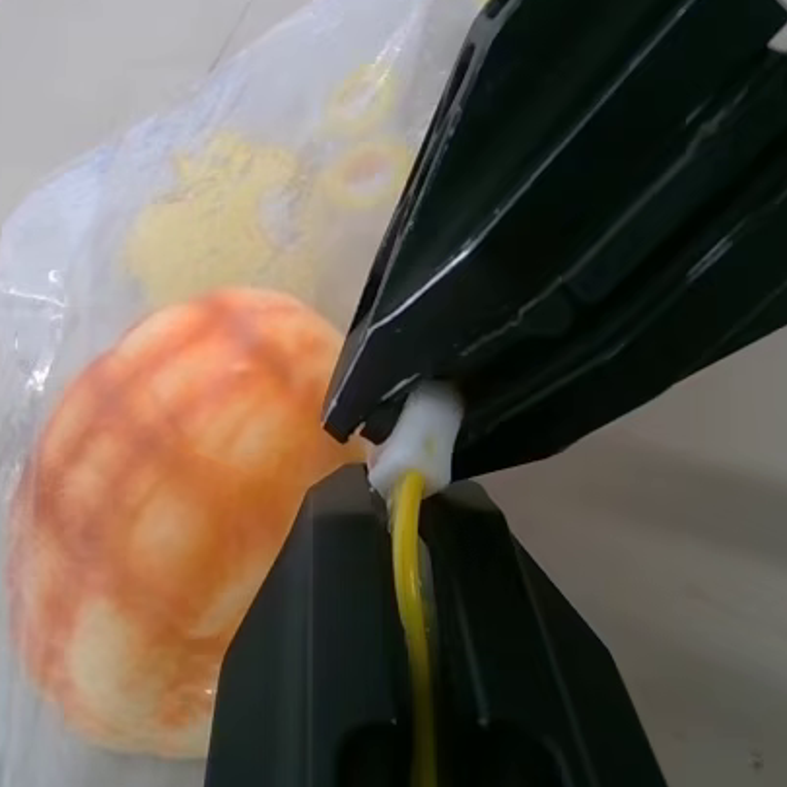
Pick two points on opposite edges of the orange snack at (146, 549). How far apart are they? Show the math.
Physical size ≈ 8.5 cm
Edges: (63, 709), (279, 294)
Size in pixels = sqrt((279 - 63)^2 + (709 - 294)^2) = 468 px
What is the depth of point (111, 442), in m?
0.131
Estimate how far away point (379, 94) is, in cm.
18.0
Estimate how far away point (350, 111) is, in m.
0.182
